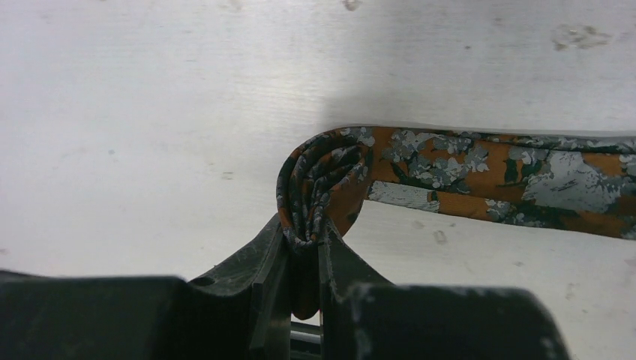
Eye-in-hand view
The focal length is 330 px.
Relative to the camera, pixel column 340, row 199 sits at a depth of 0.148m.
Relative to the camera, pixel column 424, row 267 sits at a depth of 0.221m.
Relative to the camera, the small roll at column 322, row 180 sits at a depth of 0.147m.
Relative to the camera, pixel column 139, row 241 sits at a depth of 0.268m.
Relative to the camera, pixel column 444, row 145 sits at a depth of 0.168m.
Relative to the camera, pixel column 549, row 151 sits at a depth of 0.158m.
